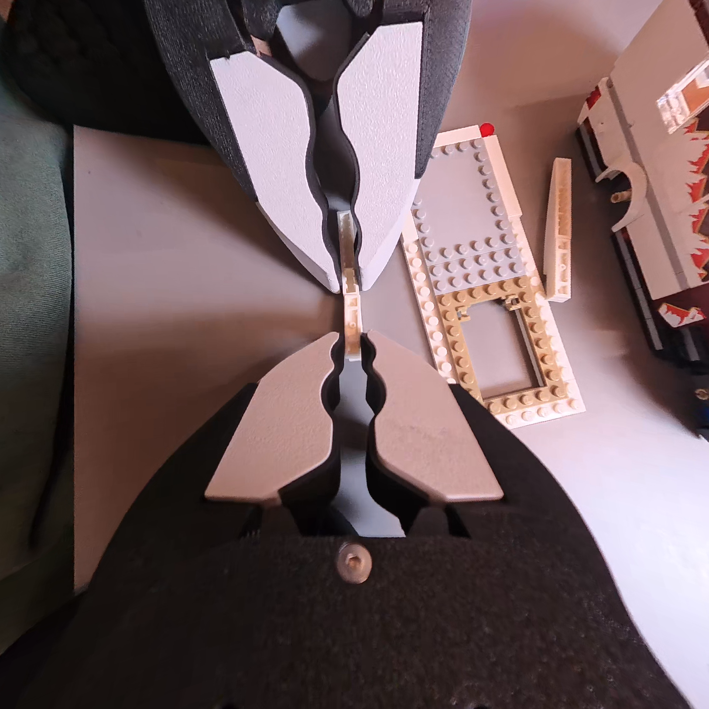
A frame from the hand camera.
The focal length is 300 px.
The range from the camera to the point at 2,367 is 5.0 inches.
The vector from the point at 2,367 to the point at 547,206 has a length of 10.8 inches.
The camera's distance to the point at 531,153 is greater than its distance to the point at 693,162 by 1.9 inches.
The camera sees the point at 146,23 at a depth of 6.2 inches.
Out of the point at 502,187 and the point at 380,369, the one further from the camera is the point at 502,187.
The range from the camera to the point at 547,206 is 6.4 inches.
